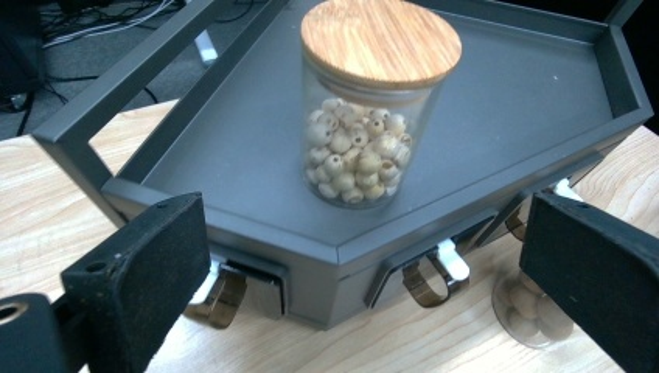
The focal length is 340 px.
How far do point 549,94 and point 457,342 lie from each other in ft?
0.666

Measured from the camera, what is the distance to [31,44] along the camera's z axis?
137.5 cm

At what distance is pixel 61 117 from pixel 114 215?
0.054 meters

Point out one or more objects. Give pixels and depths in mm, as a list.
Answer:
- bead jar (373,101): 123 mm

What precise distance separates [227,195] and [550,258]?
140 millimetres

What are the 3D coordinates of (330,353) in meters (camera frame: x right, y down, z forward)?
(0.001, 0.123, 0.248)

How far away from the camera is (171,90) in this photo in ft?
5.050

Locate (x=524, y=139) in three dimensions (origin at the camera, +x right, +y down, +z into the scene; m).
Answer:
(0.128, -0.031, 0.220)

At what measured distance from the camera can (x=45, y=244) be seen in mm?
272

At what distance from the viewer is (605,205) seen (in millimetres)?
355

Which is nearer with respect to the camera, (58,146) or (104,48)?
(58,146)

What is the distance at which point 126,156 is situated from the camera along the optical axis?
0.345 meters

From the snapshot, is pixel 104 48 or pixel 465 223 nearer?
pixel 465 223

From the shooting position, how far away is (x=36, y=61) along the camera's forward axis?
133.7 cm

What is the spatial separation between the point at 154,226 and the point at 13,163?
35.8 cm

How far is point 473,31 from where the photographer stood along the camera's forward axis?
308 millimetres

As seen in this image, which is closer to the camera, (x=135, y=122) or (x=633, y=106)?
(x=633, y=106)

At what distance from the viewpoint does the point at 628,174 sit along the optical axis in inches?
15.18
